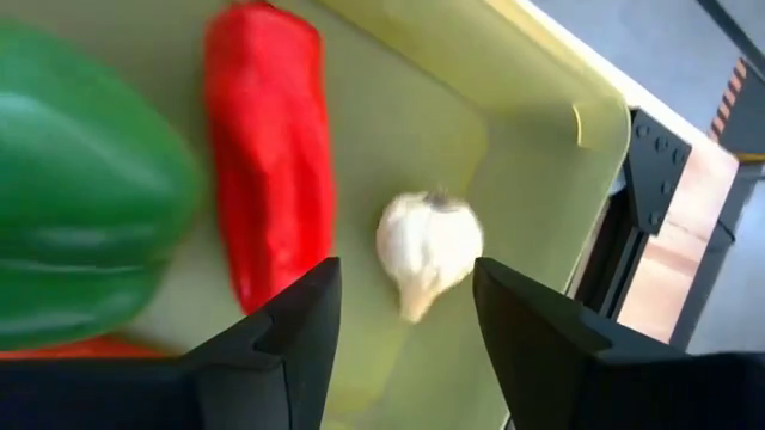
To reach the smooth green pepper at pixel x=84, y=203, the white garlic bulb at pixel x=429, y=250 would have to move horizontally in the image, toward the left.
Which way the smooth green pepper at pixel x=84, y=203 moves to reach the glossy red pepper at pixel x=265, y=143, left or right in the image: right.
In image terms, the vertical direction the glossy red pepper at pixel x=265, y=143 must move to reach the white garlic bulb at pixel x=429, y=250 is down.
depth from camera, the glossy red pepper at pixel x=265, y=143 vs the smooth green pepper at pixel x=84, y=203: farther
